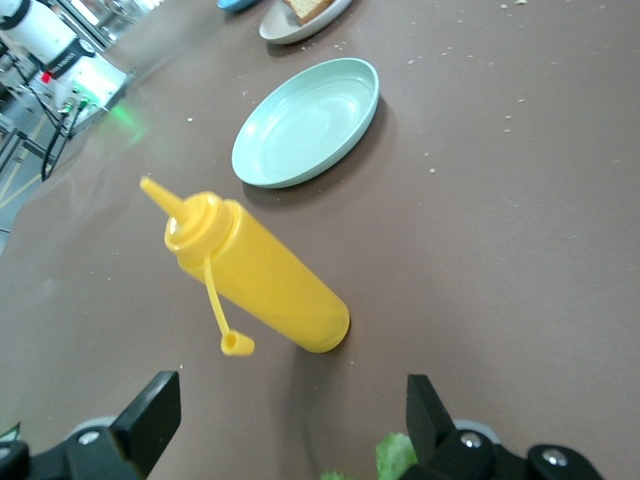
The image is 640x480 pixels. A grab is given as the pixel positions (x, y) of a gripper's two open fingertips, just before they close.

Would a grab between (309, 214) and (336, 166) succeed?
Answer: No

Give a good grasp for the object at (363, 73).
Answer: [[330, 124], [395, 107]]

